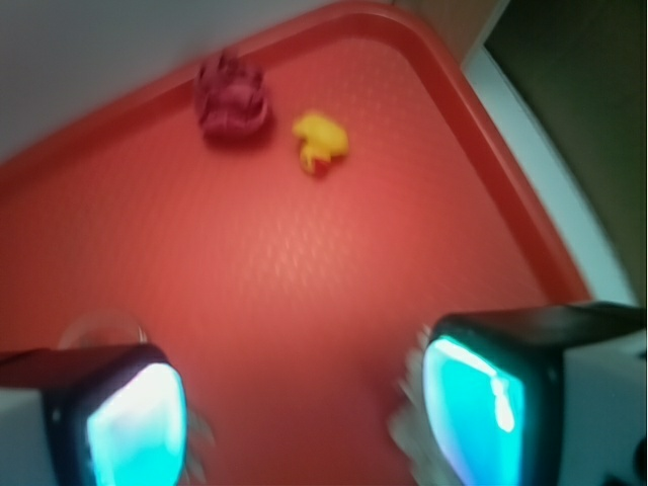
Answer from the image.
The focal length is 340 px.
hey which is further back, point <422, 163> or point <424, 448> That's point <422, 163>.
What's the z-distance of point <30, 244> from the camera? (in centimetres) Somewhere near 20 centimetres.
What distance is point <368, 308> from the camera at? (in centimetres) Somewhere near 19 centimetres.
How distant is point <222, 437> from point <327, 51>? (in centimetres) Just about 25 centimetres.
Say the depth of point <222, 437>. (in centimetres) 18 centimetres, roughly.
